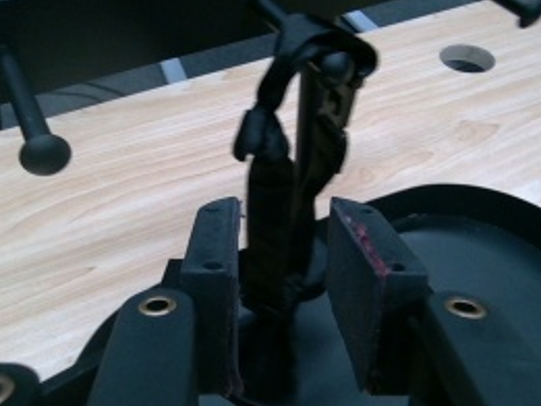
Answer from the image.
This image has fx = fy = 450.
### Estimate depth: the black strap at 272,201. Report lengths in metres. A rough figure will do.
0.13 metres.

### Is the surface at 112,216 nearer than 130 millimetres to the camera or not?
No.

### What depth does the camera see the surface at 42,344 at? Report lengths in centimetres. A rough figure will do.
25 centimetres.

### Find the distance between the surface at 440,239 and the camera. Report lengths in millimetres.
297 millimetres.

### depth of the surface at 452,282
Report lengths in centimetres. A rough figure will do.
28 centimetres.

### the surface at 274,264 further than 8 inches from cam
No.

